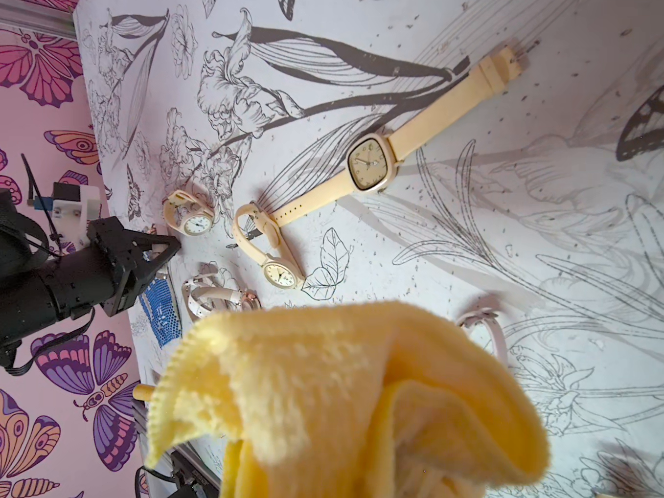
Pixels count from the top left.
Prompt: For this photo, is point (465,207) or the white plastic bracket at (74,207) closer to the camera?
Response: point (465,207)

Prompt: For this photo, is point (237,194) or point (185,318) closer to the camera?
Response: point (237,194)

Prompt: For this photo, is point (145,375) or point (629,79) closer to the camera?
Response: point (629,79)

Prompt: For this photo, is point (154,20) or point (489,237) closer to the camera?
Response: point (489,237)

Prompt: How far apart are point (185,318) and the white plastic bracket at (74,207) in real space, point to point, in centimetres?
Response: 18.8

